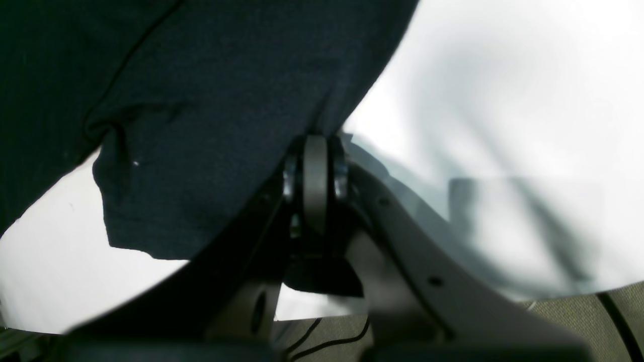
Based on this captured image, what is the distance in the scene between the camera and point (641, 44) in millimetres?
90
